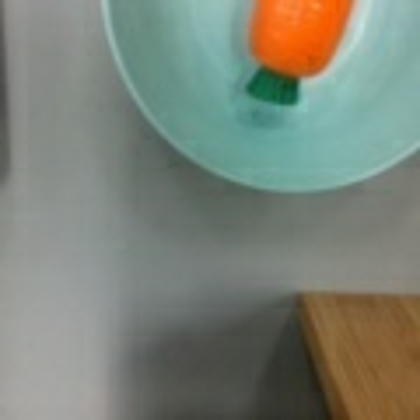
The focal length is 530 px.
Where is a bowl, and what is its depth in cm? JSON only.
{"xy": [201, 131], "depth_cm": 19.8}
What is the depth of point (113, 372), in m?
0.270
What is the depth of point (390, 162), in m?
0.186
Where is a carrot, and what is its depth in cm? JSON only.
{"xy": [299, 29], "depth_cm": 18.3}
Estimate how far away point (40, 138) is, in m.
0.228
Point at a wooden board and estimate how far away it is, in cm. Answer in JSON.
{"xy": [369, 351], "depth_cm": 21.8}
